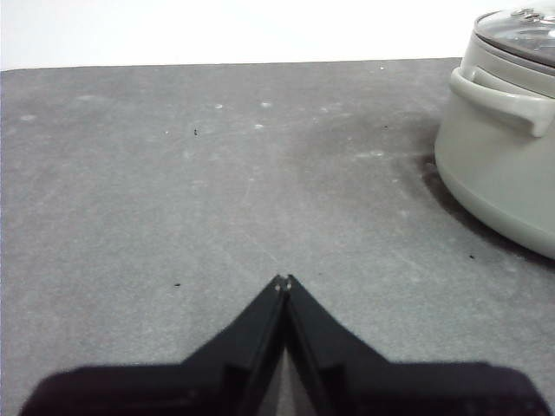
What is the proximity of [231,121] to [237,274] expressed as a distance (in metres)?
0.27

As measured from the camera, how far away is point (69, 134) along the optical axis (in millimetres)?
456

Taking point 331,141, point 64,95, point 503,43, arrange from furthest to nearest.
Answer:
point 64,95
point 331,141
point 503,43

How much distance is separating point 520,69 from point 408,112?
0.28 meters

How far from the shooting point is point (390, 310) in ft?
0.84

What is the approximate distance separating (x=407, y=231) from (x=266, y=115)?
0.869 feet

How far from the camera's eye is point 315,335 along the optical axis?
0.09 metres

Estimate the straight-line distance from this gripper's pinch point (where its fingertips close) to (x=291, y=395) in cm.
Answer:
10.6

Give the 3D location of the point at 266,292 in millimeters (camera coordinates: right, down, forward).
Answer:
(-5, 24, 113)

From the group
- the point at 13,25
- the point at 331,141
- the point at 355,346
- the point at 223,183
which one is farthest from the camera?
the point at 13,25

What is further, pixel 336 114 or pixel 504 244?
pixel 336 114

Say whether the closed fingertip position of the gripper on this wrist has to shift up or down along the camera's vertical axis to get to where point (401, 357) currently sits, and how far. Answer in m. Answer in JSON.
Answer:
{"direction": "down", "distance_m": 0.060}

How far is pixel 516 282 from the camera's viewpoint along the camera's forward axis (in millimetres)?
280

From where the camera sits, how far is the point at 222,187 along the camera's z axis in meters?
0.37

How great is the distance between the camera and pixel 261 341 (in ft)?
0.28

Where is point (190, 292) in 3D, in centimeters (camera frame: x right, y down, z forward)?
(-6.3, 5.7, 26.7)

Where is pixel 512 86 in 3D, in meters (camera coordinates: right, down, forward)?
(0.147, -0.079, 0.255)

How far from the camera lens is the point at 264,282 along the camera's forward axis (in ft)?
0.90

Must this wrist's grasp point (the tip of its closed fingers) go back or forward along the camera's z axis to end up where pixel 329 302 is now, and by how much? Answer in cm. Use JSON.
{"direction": "forward", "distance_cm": 13.0}

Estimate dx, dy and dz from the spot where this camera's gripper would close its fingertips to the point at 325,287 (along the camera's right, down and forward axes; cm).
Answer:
(2.9, 2.8, 14.0)

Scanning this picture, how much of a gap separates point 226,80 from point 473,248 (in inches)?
17.91

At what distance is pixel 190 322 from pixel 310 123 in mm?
317

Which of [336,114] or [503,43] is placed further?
[336,114]

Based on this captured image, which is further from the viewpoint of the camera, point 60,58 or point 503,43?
point 60,58

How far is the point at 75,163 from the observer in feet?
1.32

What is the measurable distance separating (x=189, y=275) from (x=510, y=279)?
0.23 m

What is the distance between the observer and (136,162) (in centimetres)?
40.7
